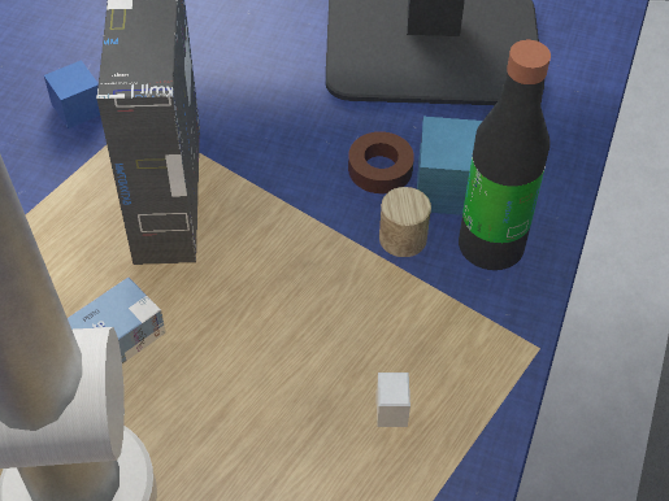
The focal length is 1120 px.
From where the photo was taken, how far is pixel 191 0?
1193 millimetres

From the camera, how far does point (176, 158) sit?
2.864ft

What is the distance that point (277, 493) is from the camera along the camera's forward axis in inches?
33.63

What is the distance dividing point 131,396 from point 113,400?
0.622 ft

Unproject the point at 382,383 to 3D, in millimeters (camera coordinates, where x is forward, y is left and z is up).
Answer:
(871, -37, -104)

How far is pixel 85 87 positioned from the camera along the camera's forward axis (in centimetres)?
105.8

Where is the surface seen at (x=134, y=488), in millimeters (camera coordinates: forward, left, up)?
(818, 145, -173)

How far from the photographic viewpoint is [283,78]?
1124 millimetres

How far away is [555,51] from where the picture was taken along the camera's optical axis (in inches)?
45.43

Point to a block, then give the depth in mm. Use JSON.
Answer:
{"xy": [392, 400], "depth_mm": 862}

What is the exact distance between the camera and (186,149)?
0.921m

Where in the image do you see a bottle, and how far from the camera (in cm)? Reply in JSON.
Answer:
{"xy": [507, 165], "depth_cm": 87.3}

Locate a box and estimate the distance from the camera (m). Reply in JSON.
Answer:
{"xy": [151, 108], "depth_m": 0.827}

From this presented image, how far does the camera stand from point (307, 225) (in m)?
1.011
